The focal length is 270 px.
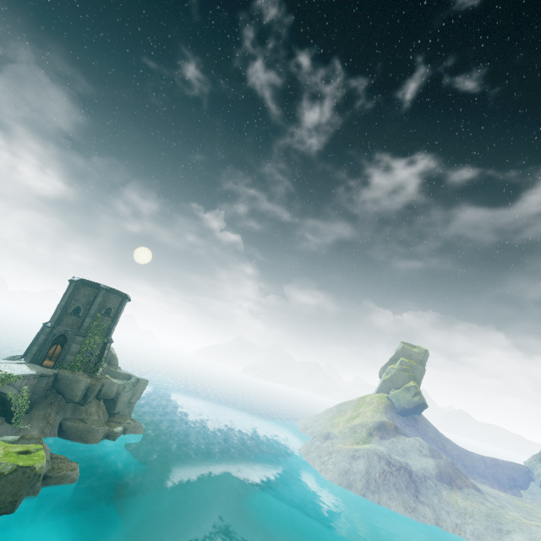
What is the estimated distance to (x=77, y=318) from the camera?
30484 millimetres

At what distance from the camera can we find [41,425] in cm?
2475

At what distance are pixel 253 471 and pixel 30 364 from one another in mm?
34040

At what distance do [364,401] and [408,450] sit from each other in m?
23.4

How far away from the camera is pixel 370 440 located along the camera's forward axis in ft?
135

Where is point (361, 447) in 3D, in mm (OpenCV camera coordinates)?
(12913, 25165, 38438)

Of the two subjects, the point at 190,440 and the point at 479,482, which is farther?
the point at 190,440

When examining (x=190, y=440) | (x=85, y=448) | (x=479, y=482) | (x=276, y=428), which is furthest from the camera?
(x=276, y=428)

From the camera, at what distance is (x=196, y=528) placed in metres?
30.7

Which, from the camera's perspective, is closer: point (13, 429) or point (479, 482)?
point (13, 429)

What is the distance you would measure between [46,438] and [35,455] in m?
12.0

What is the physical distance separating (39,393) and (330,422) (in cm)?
5466

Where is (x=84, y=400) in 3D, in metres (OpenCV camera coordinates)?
(-19.50, 13.57, 28.30)

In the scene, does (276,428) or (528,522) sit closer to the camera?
(528,522)

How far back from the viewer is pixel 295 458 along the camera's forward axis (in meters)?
42.6

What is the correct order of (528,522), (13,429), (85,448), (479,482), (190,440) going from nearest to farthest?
(13,429) < (85,448) < (528,522) < (479,482) < (190,440)

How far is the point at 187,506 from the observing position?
32.6 metres

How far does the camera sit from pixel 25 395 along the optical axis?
23500 mm

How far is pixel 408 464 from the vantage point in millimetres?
36500

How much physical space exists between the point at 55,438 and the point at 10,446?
40.8 ft

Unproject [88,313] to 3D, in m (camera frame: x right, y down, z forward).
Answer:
(-20.69, 4.85, 30.72)

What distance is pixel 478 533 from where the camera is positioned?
28453 millimetres

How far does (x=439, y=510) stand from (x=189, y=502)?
2946cm
